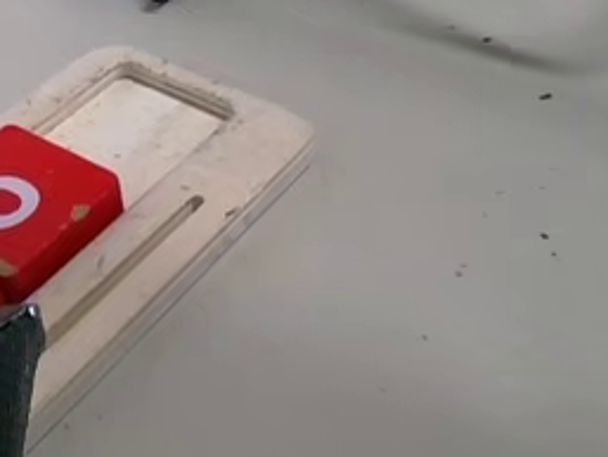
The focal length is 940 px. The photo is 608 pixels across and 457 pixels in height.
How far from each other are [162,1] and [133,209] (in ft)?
0.26

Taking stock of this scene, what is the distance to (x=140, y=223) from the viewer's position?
0.19m

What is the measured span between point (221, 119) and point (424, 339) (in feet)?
0.25

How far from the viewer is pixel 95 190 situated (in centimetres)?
18.0

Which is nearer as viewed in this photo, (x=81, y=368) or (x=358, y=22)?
(x=81, y=368)

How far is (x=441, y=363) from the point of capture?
0.539 ft

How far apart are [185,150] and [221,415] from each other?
70 millimetres

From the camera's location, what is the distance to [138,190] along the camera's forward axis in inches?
7.67

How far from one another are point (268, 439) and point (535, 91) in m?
0.12

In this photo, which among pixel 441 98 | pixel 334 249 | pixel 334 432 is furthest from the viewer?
pixel 441 98

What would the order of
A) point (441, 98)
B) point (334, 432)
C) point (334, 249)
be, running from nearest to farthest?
point (334, 432) < point (334, 249) < point (441, 98)

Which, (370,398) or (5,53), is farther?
(5,53)

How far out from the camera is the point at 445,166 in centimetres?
20.3

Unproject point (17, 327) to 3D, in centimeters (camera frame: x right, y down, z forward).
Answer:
(-3.0, 1.1, 9.7)

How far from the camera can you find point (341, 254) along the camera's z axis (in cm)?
18.4

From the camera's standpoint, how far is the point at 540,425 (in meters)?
0.15

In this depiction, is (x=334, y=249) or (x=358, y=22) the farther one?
(x=358, y=22)

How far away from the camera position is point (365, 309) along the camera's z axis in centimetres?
17.4

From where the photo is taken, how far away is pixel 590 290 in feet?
0.58

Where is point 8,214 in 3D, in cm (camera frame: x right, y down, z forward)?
(-5.6, -0.3, 17.4)

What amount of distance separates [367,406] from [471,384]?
19mm

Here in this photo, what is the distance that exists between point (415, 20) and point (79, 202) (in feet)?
0.36

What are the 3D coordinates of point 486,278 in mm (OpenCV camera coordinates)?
(35, 10, 180)
